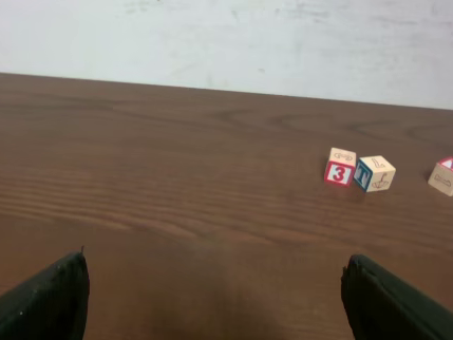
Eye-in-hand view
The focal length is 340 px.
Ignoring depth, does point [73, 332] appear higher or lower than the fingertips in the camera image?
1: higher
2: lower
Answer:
2
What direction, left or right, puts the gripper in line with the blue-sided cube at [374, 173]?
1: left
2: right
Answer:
2
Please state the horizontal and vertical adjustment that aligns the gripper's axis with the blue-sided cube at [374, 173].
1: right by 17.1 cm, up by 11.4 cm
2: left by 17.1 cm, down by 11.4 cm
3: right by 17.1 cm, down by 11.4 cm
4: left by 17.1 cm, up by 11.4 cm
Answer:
3
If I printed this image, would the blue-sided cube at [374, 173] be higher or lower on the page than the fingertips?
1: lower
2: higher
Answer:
2
